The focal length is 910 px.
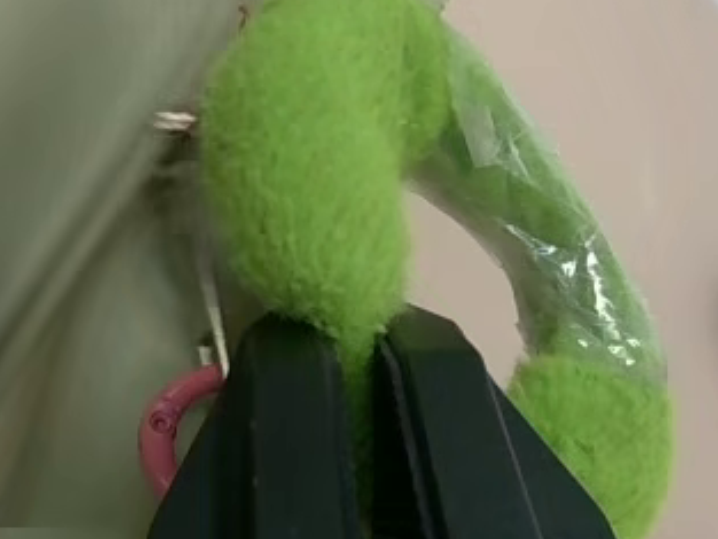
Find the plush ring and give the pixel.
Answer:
[322, 177]

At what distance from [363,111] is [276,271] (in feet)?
0.07

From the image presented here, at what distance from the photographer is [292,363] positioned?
0.08 meters

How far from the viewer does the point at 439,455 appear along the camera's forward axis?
0.07 m

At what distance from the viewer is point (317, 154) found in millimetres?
90

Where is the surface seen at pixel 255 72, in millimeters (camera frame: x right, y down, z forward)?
(-11, -21, 95)

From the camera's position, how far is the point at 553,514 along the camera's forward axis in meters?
0.07

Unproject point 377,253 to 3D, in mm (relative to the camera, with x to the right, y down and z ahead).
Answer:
(2, -2, 89)

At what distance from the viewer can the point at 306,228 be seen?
0.286ft

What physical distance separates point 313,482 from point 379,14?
5.7 centimetres

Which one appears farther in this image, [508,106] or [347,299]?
[508,106]

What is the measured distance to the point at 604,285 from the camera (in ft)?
0.39

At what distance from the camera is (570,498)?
0.07m

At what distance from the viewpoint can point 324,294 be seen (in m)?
0.09

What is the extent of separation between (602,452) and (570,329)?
1.5cm

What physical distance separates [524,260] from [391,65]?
3.3cm
